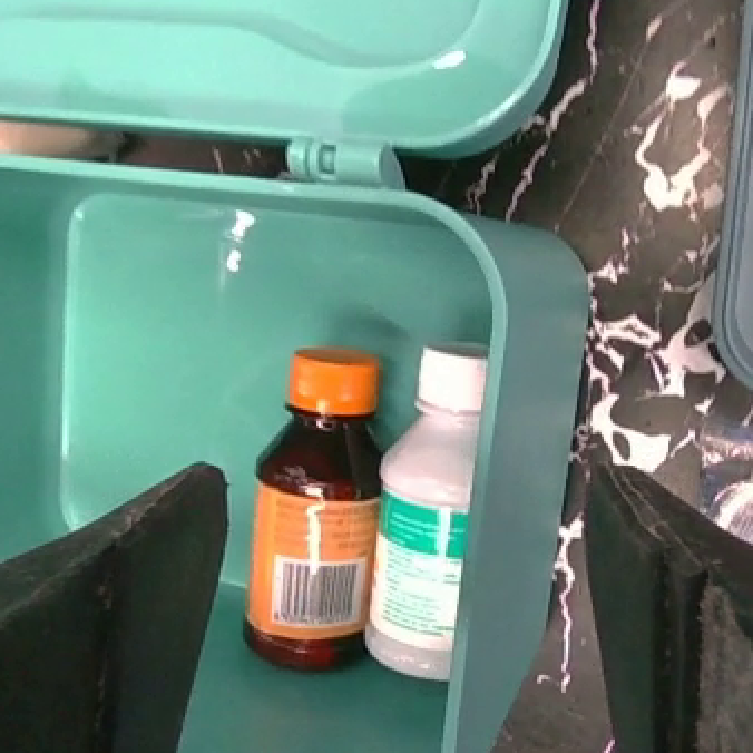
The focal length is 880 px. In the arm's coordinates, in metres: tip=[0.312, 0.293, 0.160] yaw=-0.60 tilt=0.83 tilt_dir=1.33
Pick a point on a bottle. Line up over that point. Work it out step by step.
Bottle: at (319, 473)
Spot straight below the gripper: (553, 396)
Gap right in the picture ≈ -0.070 m
Gap up in the picture ≈ -0.026 m
Picture right, in the arm's axes = (cos(yaw), sin(yaw)) = (cos(-0.60), sin(-0.60)) = (0.825, -0.565)
Picture up, in the arm's axes = (-sin(yaw), cos(yaw)) = (0.565, 0.825)
Move = gap right * picture right + gap up * picture up = -0.070 * (0.825, -0.565) + (-0.026) * (0.565, 0.825) = (-0.072, 0.018) m
Goal = tip + move = (0.312, 0.293) + (-0.072, 0.018) = (0.240, 0.311) m
Length of the move = sqrt((-0.072)^2 + 0.018^2) = 0.074 m
Lined up to begin with (within 0.02 m)? 0.074 >= 0.02, so no
